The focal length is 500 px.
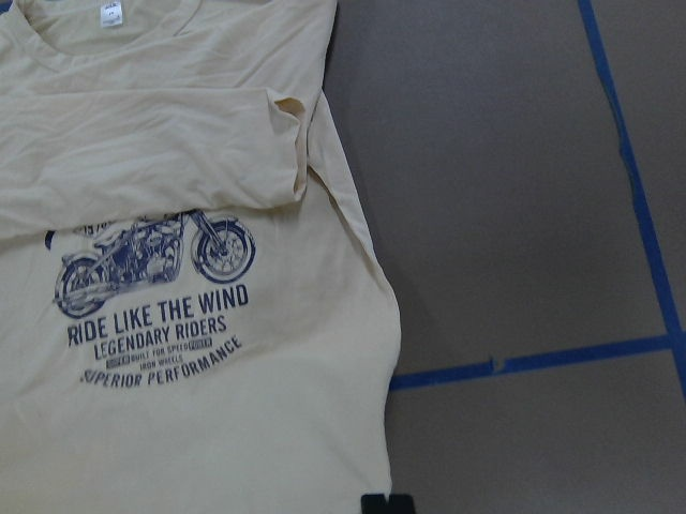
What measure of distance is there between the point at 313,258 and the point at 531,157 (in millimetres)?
186

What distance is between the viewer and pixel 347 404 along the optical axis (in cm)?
35.7

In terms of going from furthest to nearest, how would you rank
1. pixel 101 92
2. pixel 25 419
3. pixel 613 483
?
1. pixel 101 92
2. pixel 25 419
3. pixel 613 483

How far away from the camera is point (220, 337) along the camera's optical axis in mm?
382

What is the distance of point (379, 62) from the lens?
413mm

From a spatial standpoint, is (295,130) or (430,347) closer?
(430,347)

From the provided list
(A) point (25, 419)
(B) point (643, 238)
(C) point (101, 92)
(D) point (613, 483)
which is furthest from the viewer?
(C) point (101, 92)

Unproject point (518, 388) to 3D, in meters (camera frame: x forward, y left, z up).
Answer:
(0.354, -0.124, -0.095)

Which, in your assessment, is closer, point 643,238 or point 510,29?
point 643,238

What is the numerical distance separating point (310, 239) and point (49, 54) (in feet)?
0.995

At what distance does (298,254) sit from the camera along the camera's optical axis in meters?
0.391

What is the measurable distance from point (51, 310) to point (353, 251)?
10.03 inches

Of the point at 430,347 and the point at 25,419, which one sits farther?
the point at 25,419

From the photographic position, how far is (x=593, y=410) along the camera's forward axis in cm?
34.5

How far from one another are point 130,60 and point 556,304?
0.406 m

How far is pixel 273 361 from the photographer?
37.4 cm

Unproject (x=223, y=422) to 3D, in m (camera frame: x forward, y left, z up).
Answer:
(0.367, 0.090, -0.124)

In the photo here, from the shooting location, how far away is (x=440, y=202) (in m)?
0.386

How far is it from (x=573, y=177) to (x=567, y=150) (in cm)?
2.2

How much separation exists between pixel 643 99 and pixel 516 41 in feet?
0.352

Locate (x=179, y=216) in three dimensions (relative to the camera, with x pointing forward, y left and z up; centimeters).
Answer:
(40.3, 13.4, 3.1)

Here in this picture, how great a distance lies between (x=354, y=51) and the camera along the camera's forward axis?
41.8cm

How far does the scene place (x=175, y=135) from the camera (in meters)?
0.414
